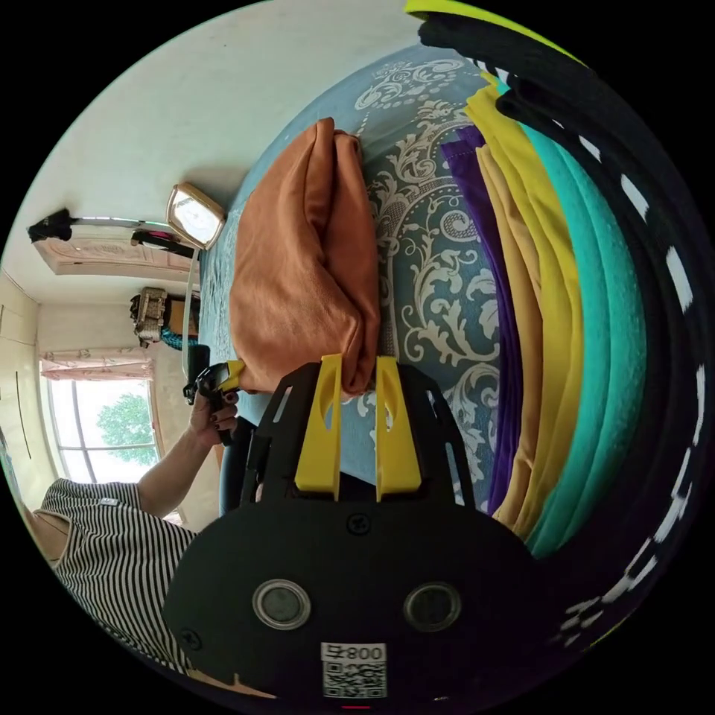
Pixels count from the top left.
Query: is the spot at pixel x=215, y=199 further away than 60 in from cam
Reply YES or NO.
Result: NO
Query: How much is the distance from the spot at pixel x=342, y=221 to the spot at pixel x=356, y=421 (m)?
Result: 0.233 m
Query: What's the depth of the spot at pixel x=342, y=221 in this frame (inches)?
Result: 8.2 in
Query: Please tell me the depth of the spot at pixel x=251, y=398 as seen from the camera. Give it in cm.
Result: 46.1 cm
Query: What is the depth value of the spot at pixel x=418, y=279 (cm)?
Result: 19.2 cm
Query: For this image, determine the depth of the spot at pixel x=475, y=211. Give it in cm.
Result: 13.3 cm
